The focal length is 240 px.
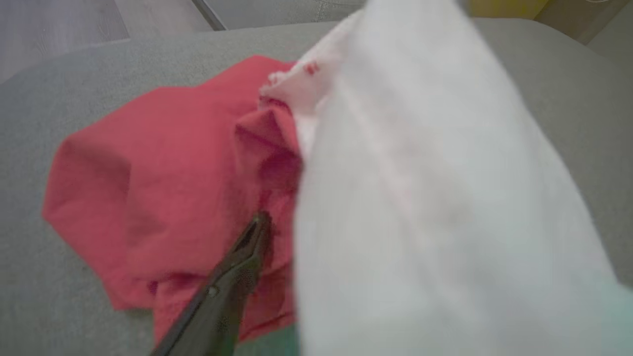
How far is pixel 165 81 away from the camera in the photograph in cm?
21.8

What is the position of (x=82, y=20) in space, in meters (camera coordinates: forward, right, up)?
(0.890, -0.889, 0.607)

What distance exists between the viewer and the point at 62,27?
2.768 ft

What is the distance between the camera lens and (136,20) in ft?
3.07

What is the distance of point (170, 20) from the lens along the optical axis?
3.176ft

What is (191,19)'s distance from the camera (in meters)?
1.00

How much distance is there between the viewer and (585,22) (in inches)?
27.18

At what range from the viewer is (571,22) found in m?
0.71

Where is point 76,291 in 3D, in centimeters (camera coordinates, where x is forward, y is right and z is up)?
(12.4, -12.5, -5.9)

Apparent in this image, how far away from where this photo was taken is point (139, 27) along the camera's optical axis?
910mm

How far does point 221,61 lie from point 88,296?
211 millimetres
